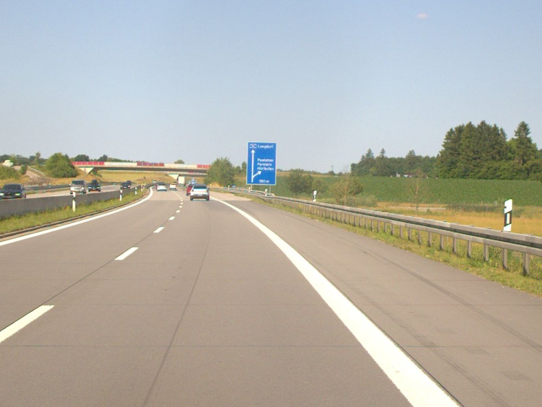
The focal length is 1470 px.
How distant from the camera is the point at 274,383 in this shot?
11431 mm

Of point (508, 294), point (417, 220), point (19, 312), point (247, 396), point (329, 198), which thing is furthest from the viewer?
point (329, 198)

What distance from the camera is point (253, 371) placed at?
39.1 ft

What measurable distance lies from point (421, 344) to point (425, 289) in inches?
288

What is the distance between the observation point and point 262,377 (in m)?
11.6

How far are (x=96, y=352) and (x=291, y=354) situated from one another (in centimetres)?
178

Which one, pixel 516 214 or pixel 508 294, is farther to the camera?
pixel 516 214

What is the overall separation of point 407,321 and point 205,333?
2818 mm

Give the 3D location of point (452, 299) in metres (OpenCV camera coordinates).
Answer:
(2.42, 1.27, 19.59)

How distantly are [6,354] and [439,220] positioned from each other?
79.0 feet

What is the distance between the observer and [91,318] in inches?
656

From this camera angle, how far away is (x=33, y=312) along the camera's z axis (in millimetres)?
17227

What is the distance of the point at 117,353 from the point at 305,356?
1732mm

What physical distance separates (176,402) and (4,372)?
6.83 ft

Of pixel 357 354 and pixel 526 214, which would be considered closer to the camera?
pixel 357 354

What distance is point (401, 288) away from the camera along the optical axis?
21607 millimetres

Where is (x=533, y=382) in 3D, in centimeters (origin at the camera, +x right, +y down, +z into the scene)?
(206, 139, 1156)

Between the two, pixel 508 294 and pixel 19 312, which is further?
pixel 508 294

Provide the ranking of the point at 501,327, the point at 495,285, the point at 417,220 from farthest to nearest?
the point at 417,220 > the point at 495,285 > the point at 501,327

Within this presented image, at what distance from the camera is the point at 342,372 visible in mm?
12059

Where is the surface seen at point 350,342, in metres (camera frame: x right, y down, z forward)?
(0.77, 1.33, 14.17)

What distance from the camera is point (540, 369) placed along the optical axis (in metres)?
12.2

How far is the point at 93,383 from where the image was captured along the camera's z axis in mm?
11194
